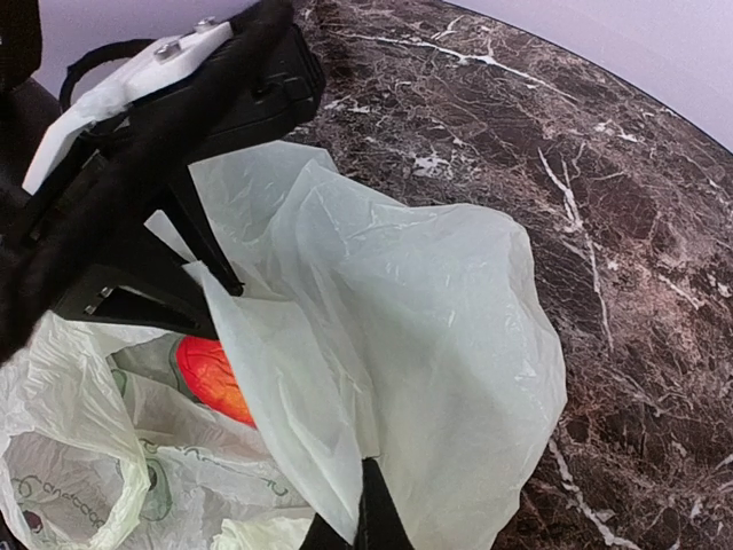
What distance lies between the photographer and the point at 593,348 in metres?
0.218

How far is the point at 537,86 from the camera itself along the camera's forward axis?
0.320 meters

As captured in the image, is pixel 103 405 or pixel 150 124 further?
pixel 103 405

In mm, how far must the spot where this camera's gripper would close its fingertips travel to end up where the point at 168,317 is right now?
107

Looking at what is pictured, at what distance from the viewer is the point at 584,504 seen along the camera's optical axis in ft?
0.587

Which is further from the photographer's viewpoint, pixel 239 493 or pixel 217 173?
pixel 217 173

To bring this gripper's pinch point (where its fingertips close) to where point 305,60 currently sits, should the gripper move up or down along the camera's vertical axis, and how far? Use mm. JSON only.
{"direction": "up", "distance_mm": 106}

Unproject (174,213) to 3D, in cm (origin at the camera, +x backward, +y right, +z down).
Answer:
(-14.4, -7.3, -2.5)

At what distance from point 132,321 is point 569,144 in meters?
0.334

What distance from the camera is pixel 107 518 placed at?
18.7cm

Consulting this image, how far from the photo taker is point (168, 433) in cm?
20.5

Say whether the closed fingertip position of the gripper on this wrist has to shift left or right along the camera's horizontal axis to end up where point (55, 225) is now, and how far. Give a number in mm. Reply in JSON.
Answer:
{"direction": "left", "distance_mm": 90}

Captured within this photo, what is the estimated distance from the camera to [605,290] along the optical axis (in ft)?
0.760

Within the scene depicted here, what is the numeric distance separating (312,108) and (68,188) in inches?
3.27

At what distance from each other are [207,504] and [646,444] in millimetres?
272

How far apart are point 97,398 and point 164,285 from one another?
0.372 feet

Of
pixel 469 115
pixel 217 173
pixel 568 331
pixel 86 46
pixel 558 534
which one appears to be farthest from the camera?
pixel 86 46

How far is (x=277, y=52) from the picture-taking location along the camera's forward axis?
0.260 ft

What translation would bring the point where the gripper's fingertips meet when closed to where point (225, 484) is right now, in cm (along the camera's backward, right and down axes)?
(-10.0, -7.5, 6.6)

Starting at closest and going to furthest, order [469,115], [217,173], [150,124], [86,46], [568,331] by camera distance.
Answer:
[150,124] → [568,331] → [217,173] → [469,115] → [86,46]

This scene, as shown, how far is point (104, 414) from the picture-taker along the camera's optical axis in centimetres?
18.3

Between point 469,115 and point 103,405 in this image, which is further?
point 469,115

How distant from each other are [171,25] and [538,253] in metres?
0.563

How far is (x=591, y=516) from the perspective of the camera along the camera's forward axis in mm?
175

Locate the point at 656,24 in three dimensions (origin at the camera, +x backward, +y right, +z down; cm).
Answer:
(-25.6, 30.1, -25.2)

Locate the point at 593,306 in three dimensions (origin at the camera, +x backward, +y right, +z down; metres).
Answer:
(-0.229, 0.159, 0.020)

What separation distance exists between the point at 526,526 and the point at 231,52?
0.256m
